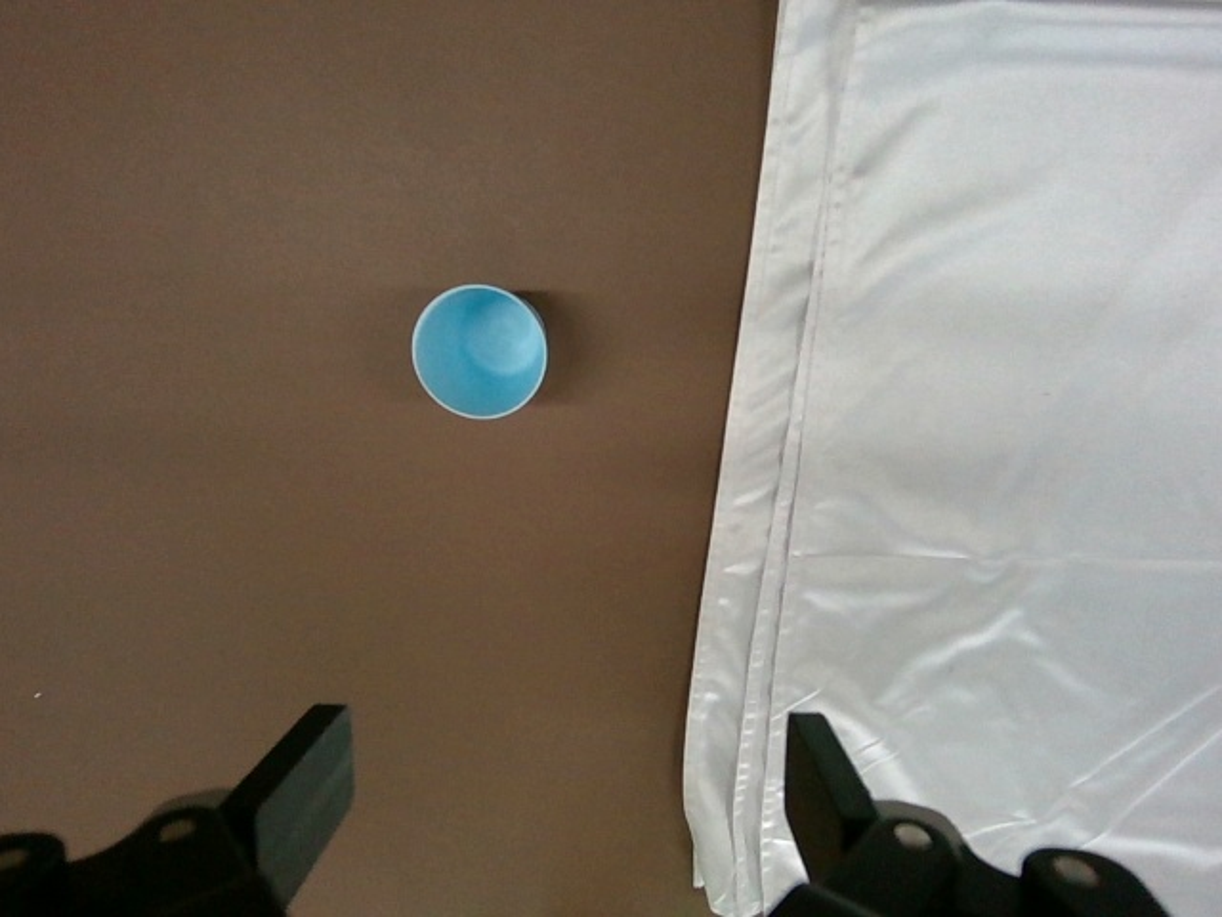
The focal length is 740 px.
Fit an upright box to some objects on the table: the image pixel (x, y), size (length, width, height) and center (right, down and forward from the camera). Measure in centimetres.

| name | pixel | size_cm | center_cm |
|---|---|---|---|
| blue cup | [480, 352] | [7.8, 6.9, 6.2] | [-8.0, -6.9, 47.0] |

